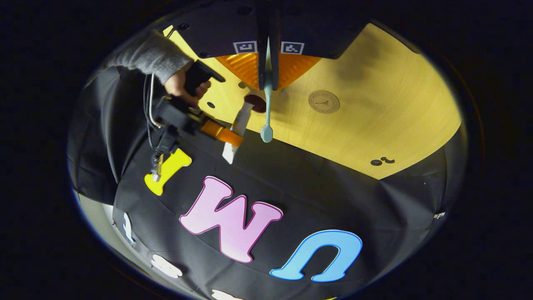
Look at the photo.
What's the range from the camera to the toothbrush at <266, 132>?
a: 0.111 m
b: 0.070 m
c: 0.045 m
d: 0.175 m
d

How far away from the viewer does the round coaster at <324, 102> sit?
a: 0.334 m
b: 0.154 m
a

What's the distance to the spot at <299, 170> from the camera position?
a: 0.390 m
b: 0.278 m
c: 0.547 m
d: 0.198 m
c

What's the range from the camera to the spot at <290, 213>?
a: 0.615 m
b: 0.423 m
b

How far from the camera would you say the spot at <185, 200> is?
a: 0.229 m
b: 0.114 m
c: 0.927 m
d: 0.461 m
d

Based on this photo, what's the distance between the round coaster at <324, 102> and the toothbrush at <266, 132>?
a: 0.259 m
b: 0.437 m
a

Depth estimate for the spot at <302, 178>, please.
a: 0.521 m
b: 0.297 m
a

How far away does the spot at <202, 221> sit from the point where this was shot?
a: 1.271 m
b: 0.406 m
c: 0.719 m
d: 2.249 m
b

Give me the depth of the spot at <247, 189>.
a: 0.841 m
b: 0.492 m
b

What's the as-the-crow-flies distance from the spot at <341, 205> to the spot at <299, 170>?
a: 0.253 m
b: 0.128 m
a

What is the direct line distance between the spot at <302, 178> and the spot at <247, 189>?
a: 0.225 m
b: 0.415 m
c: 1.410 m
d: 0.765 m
a

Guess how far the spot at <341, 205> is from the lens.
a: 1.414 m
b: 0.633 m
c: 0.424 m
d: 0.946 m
c

